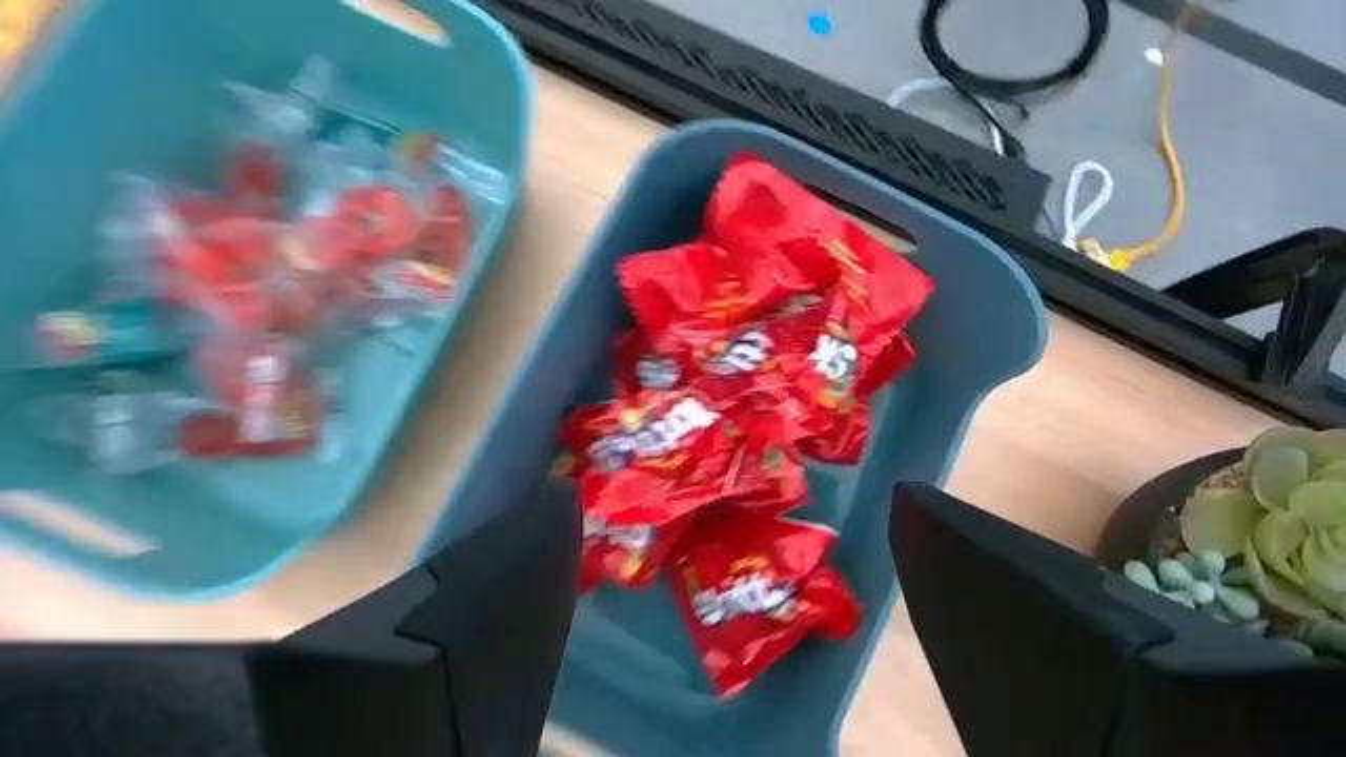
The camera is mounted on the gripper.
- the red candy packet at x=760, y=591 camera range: 9.2 inches
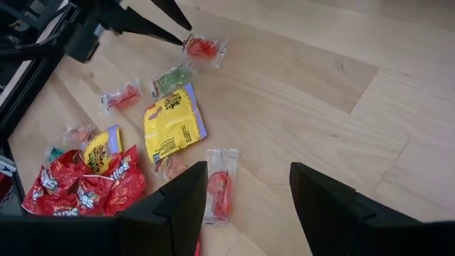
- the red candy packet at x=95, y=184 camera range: 11.2 inches
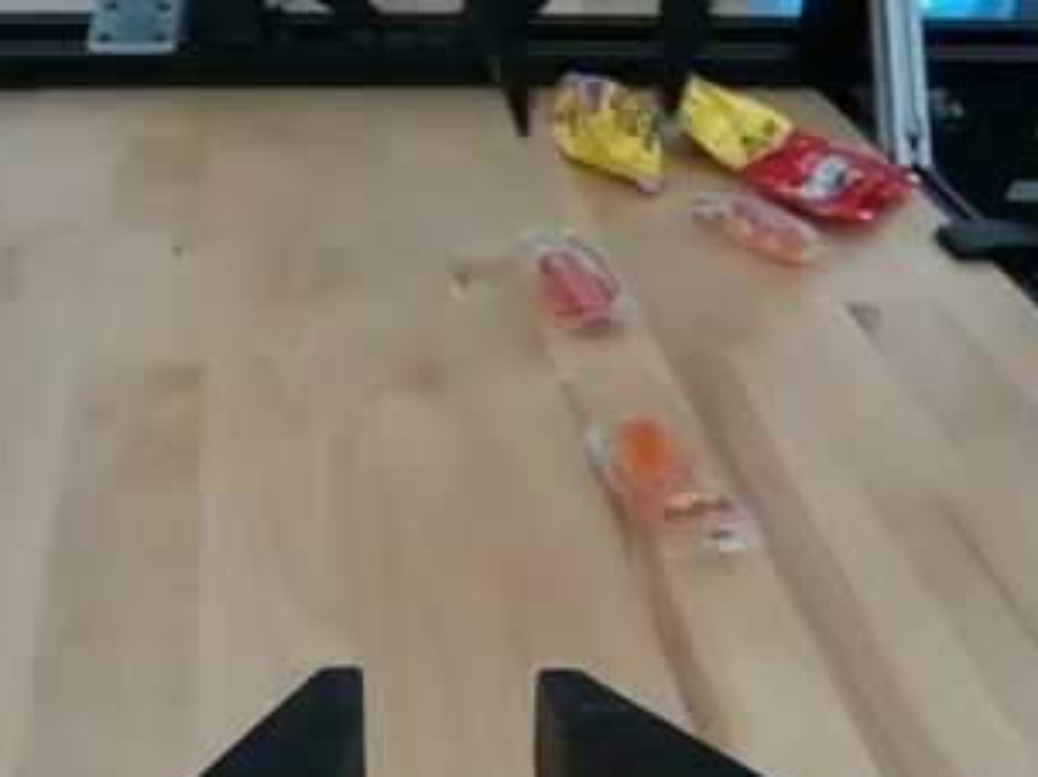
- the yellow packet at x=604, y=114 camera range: 22.9 inches
